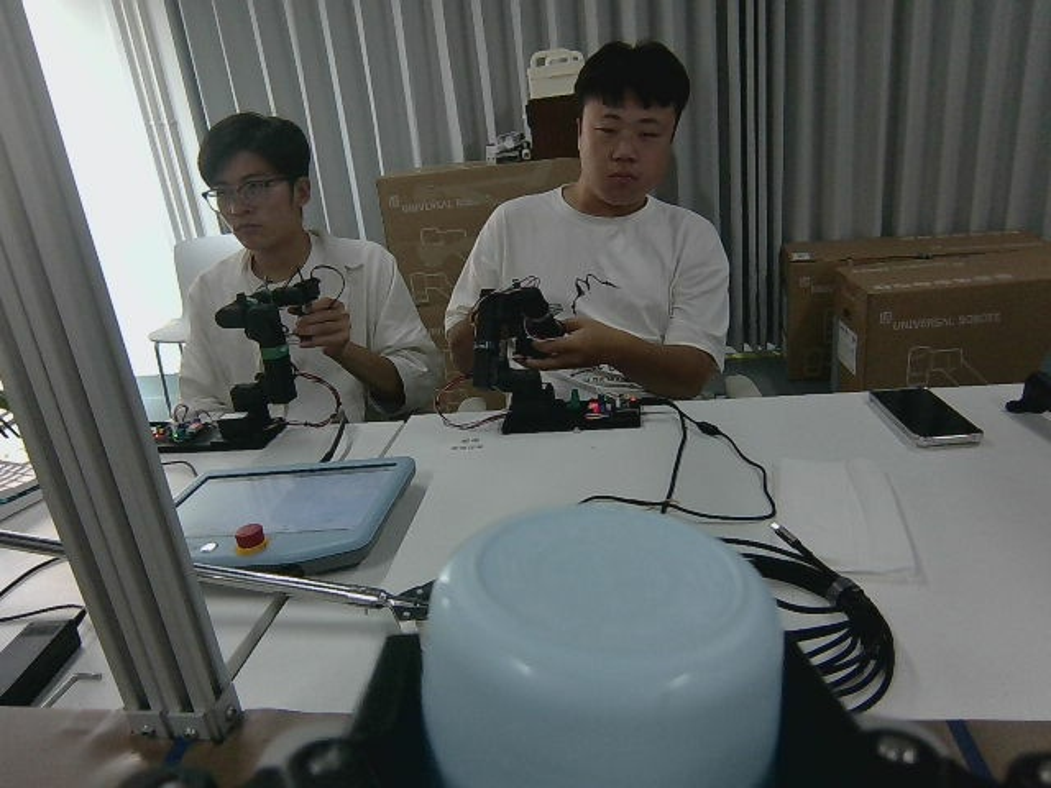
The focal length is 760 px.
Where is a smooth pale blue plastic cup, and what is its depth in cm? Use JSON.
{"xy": [603, 644], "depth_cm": 10.9}
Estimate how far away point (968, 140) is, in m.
3.022
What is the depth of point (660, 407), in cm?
111.2
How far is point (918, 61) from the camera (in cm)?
294.3
